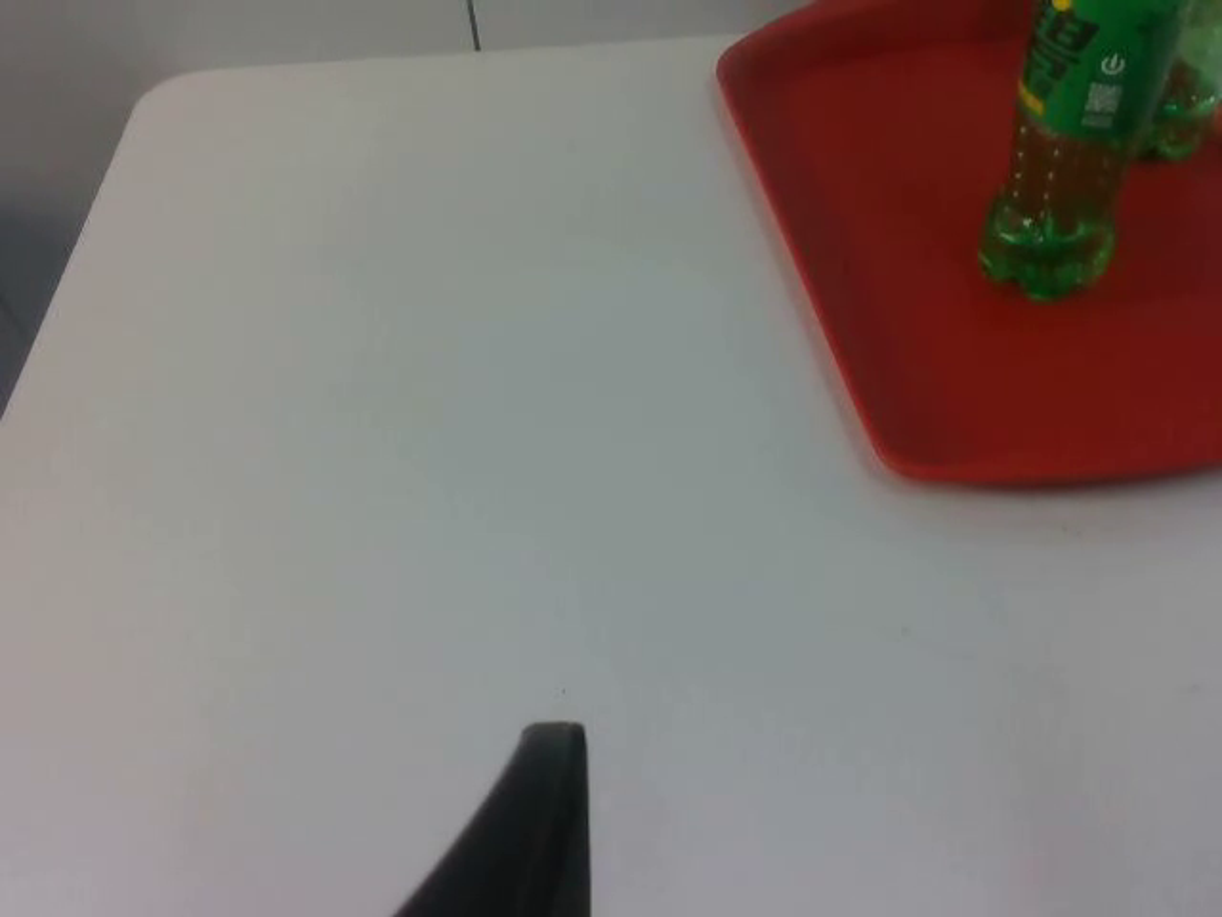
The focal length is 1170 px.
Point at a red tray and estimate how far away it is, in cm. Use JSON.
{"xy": [871, 109], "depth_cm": 67.1}
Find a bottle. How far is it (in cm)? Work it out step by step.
Location: (1096, 65)
Opposite edges: (1016, 127), (1133, 154)
Size in pixels = sqrt((1133 - 1016)^2 + (154 - 127)^2) = 120 px
Physical size: about 4.9 cm
Distance from the camera = focal length * physical size / size in pixels = 1170 * 4.9 / 120 = 47.8 cm
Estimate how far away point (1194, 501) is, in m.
0.483
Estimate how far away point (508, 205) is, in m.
0.635
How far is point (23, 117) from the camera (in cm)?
75.8
